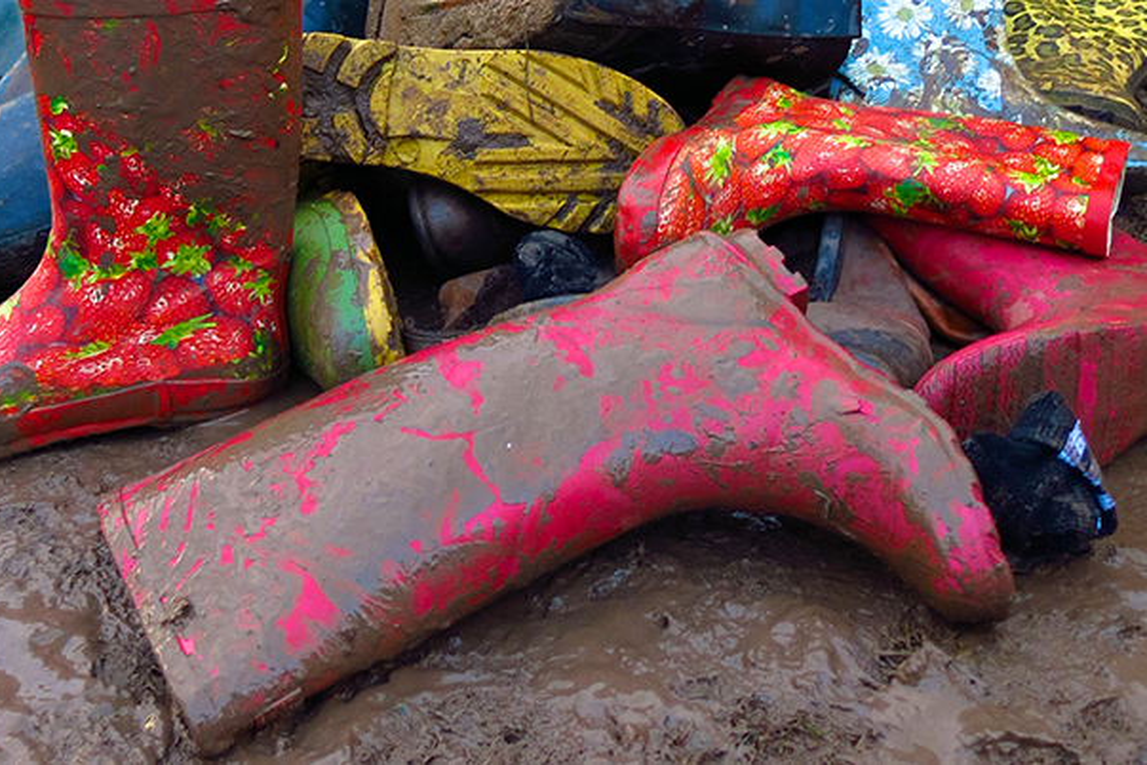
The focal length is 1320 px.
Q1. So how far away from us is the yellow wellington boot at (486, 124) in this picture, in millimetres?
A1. 814 mm

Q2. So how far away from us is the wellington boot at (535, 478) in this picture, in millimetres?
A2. 582 mm

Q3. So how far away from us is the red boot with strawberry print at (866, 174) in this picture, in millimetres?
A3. 743 mm

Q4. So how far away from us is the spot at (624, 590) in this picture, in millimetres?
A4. 616 mm

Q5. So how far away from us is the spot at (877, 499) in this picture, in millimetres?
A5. 573 mm

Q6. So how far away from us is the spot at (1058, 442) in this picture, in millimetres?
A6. 581 mm

